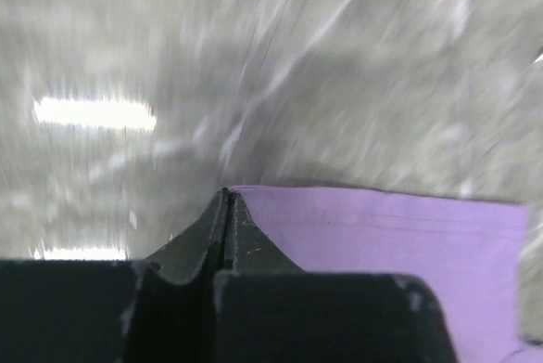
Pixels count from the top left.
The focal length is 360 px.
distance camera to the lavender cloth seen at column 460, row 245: 213 millimetres
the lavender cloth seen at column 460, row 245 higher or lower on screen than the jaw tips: Lower
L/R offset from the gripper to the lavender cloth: Right by 133 millimetres
